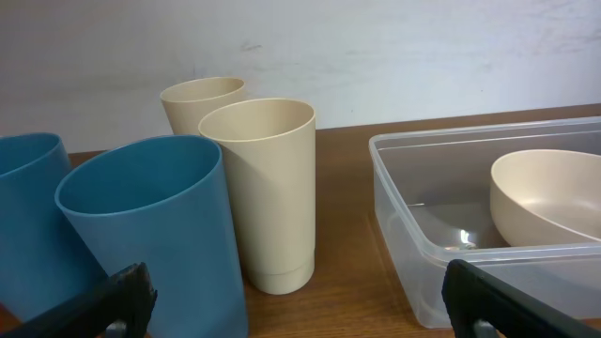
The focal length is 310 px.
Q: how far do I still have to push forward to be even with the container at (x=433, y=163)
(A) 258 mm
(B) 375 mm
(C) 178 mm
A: (A) 258 mm
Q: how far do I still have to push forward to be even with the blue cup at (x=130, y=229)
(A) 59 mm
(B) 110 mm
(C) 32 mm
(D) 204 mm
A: (A) 59 mm
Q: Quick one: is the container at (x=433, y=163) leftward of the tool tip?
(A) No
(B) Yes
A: (A) No
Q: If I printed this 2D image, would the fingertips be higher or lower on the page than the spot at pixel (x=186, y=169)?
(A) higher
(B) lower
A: (B) lower
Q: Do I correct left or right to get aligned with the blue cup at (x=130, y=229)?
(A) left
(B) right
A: (A) left
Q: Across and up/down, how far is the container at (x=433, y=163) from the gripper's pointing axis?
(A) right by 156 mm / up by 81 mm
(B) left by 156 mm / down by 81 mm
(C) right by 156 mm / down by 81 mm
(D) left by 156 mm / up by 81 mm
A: (C) right by 156 mm / down by 81 mm
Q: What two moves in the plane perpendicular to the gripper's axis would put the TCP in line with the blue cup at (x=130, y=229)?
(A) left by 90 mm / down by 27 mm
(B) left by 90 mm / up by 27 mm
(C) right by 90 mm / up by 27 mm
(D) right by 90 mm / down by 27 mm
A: (A) left by 90 mm / down by 27 mm
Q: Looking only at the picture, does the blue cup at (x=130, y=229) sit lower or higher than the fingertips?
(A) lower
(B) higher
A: (B) higher
